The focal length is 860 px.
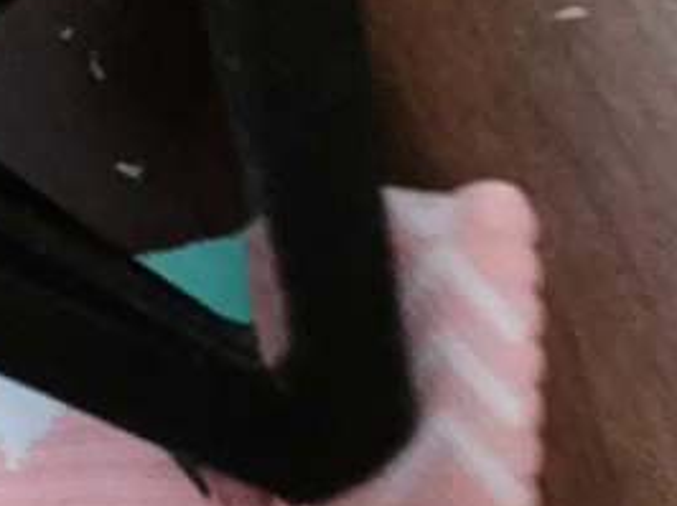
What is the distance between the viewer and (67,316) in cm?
6.8

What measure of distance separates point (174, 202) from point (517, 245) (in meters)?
0.05

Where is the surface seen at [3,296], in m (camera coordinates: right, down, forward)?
(-0.026, 0.003, 0.064)

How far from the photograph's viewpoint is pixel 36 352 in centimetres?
6.8

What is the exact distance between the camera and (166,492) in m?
0.10

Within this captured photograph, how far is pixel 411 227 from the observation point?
0.283 ft

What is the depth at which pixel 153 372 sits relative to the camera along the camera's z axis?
7.4 centimetres

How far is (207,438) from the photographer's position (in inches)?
3.08

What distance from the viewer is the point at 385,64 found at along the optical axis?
10.2cm

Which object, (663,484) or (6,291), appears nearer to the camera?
(6,291)

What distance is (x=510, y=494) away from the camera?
81 millimetres

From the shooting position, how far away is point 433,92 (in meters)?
0.10

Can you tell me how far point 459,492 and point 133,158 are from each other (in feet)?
0.21

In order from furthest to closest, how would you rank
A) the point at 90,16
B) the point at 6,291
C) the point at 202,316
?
the point at 90,16, the point at 202,316, the point at 6,291

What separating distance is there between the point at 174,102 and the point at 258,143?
1.96 inches

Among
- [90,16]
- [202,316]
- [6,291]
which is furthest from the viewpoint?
[90,16]

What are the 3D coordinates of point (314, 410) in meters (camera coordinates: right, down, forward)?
(-0.002, 0.015, 0.081)

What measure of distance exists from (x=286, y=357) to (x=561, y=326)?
0.03m

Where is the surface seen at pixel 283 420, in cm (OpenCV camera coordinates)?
(-0.5, 1.6, 8.0)

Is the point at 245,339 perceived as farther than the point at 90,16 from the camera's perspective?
No

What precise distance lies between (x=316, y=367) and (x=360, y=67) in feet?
0.09
